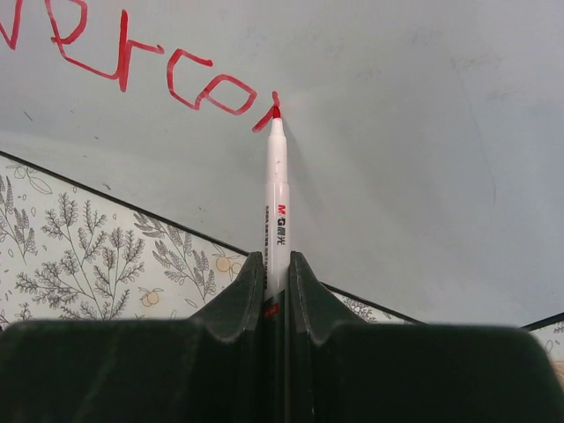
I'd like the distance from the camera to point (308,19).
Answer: 0.109 m
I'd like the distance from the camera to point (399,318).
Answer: 0.258 m
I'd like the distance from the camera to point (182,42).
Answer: 0.132 m
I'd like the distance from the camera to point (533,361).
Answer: 0.030 m
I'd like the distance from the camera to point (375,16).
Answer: 0.103 m
